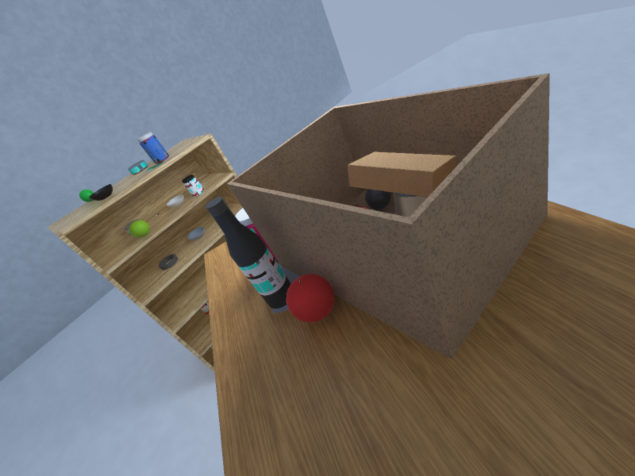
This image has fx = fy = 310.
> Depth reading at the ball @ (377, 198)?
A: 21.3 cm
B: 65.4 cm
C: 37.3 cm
B
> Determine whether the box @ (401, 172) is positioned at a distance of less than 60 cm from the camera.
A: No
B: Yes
B
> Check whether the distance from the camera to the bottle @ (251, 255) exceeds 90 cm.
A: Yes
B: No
B
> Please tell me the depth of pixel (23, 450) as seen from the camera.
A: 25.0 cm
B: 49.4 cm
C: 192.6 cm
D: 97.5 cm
C
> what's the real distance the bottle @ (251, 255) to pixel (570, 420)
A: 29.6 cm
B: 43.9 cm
B
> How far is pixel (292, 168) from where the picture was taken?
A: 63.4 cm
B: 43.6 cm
A
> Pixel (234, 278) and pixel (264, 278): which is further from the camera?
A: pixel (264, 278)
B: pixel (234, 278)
B
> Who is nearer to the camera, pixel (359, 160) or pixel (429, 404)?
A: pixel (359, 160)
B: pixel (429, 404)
B
